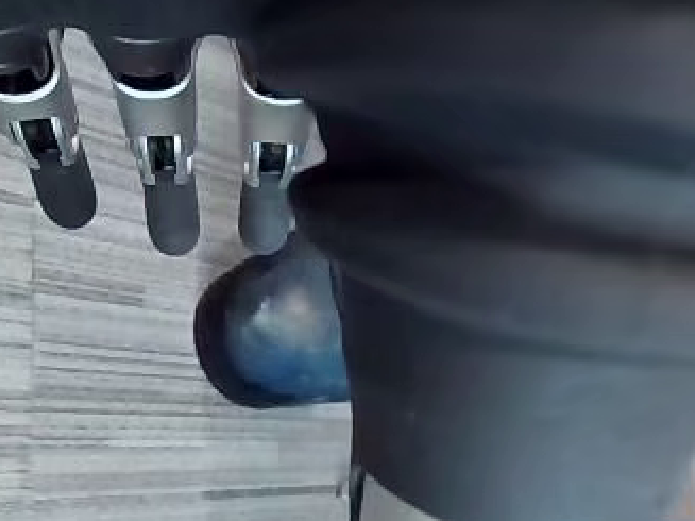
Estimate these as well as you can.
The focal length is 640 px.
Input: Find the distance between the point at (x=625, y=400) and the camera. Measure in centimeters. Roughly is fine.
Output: 7 cm from the camera.
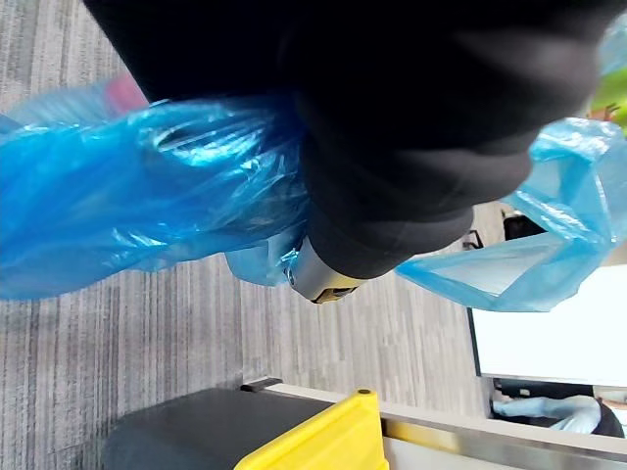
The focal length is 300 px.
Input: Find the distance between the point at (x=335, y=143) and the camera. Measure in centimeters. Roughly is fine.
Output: 7 cm from the camera.
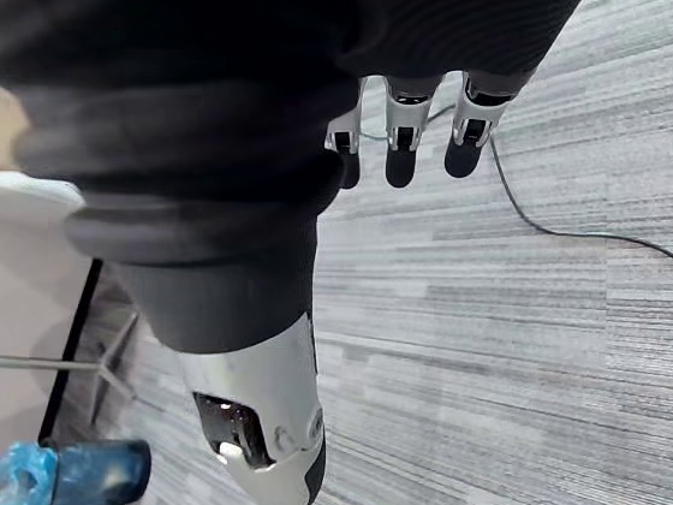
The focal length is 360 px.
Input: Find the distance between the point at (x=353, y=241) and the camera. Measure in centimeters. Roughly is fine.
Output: 89 cm from the camera.
